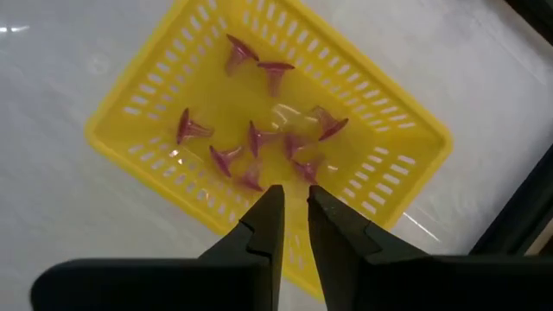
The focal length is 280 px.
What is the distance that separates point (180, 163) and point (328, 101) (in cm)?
10.5

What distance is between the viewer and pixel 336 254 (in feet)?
0.248

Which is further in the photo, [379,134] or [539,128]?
[539,128]

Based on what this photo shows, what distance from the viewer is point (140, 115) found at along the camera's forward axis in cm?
15.5

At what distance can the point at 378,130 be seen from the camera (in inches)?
7.47

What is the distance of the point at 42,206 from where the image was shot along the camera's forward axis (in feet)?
0.612

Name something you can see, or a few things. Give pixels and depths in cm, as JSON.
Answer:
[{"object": "yellow tray", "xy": [406, 130], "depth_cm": 16.4}]

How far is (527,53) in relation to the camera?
0.206m

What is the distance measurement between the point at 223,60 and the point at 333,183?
0.365 feet

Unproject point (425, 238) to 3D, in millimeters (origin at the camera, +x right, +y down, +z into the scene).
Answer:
(116, 66, 216)

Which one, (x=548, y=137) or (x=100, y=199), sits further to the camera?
(x=548, y=137)

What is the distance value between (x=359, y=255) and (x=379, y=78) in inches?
4.16

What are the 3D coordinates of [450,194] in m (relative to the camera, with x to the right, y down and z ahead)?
(0.134, 0.031, 0.214)

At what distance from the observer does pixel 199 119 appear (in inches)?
7.30

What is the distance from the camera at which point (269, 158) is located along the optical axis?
192 mm

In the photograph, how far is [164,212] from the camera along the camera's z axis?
0.639 feet

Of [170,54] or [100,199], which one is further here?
[100,199]

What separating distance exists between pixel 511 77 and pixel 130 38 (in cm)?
27.2
